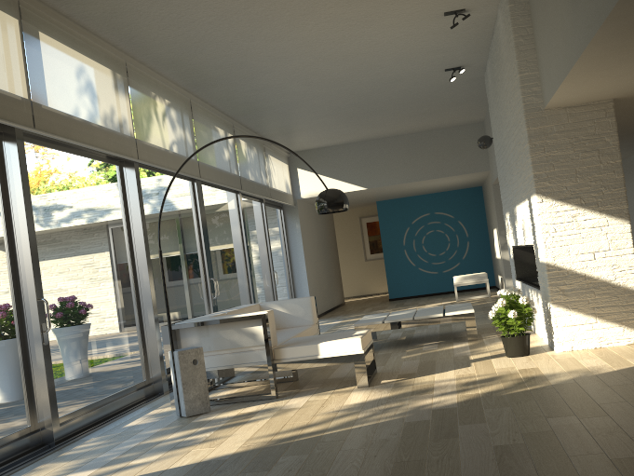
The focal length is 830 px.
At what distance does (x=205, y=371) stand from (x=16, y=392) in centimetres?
131

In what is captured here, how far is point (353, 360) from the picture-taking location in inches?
242

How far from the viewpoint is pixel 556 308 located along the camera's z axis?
6.67m

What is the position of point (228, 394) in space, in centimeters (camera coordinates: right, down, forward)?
(-72, 128, 673)

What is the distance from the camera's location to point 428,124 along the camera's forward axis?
45.3 feet

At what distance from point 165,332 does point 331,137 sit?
7.91 metres

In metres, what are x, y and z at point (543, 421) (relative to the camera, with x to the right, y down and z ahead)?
(1.16, 0.94, 4.23)

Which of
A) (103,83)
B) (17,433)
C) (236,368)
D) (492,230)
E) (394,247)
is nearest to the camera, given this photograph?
(17,433)

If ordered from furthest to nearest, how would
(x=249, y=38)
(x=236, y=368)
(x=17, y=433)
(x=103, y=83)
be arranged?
1. (x=249, y=38)
2. (x=103, y=83)
3. (x=236, y=368)
4. (x=17, y=433)

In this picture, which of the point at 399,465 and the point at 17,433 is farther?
the point at 17,433

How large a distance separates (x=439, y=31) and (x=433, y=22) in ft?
1.13

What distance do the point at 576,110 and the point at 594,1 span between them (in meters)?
2.46

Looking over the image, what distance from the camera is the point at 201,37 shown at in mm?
7204

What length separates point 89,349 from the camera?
243 inches

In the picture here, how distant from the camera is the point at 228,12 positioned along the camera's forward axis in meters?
6.63

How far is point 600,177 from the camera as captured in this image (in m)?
6.63

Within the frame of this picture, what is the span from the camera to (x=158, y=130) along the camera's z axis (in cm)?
799

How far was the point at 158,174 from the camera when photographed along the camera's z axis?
8025mm

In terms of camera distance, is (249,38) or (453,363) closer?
(453,363)

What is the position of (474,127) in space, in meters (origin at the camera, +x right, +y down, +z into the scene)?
(2.72, -1.92, 14.39)

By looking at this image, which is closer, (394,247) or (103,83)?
(103,83)

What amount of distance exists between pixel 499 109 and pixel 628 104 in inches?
77.4

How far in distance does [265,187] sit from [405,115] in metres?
2.39
